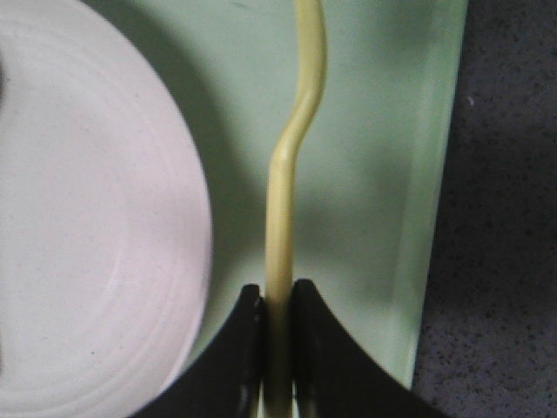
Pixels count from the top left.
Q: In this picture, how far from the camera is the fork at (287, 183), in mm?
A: 112 mm
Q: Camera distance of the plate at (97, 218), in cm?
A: 17.7 cm
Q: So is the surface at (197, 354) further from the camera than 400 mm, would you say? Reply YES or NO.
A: NO
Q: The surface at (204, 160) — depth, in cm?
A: 17.3 cm
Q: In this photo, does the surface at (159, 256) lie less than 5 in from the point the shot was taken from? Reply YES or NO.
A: NO
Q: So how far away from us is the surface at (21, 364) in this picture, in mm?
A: 182 mm
